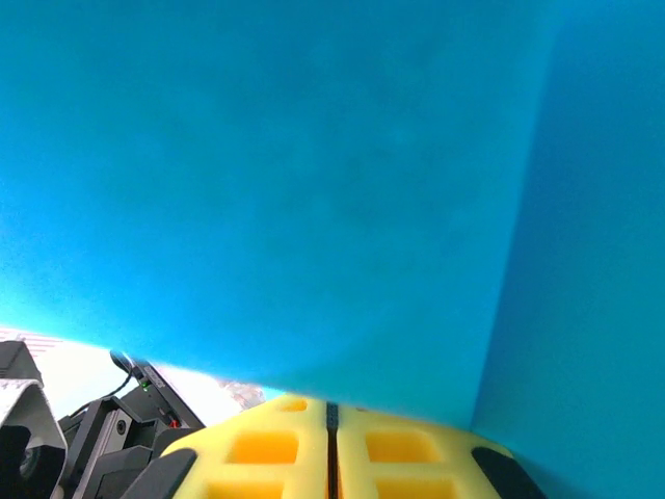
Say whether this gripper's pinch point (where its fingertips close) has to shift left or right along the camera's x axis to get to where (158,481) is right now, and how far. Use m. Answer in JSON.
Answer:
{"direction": "left", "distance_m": 0.025}

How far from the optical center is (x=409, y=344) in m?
0.065

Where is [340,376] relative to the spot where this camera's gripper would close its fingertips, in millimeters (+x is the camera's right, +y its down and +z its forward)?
(1, -14, -25)

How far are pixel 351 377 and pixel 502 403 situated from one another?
0.079 feet

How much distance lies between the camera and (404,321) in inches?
2.50

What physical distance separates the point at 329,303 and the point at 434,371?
0.83 inches

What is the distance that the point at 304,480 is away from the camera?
0.055 metres

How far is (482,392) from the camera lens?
0.066 meters

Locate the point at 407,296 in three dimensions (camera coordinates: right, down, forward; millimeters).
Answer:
(12, 7, 62)

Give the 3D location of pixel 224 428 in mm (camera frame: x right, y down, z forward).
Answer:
(-18, 30, 70)

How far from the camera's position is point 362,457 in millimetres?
60

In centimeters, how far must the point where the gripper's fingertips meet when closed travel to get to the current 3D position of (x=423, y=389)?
3.2

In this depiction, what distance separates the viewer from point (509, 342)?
6.1 centimetres

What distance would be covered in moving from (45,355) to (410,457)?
75.3cm

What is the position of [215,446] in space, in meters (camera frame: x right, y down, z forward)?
(-0.018, 0.031, 0.064)

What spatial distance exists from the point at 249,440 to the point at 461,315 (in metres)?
0.041

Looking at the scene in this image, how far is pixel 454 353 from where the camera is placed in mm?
65

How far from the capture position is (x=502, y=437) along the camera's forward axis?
0.065 m

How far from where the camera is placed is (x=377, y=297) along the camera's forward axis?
0.062 meters
